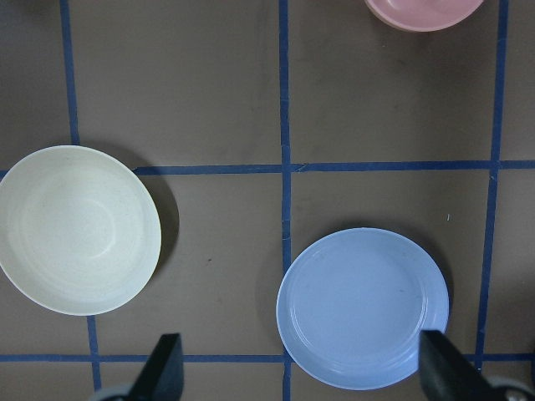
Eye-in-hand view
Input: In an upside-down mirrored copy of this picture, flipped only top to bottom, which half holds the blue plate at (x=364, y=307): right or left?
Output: Right
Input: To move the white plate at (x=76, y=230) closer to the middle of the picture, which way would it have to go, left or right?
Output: Right
